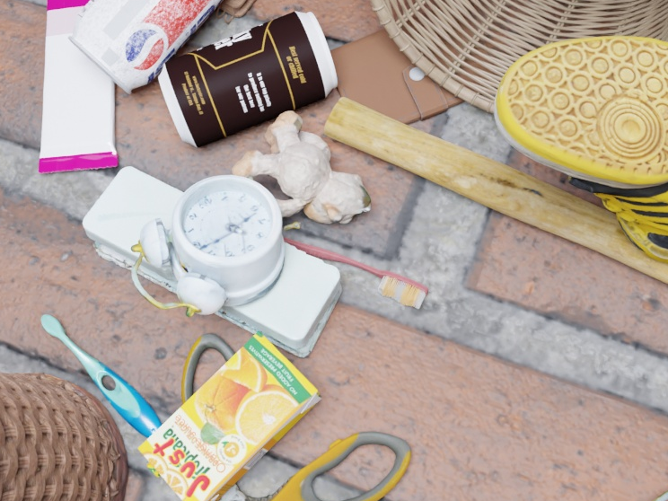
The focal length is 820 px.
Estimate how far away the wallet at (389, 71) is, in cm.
65.7
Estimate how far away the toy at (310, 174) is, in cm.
62.6
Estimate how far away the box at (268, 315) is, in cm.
62.5
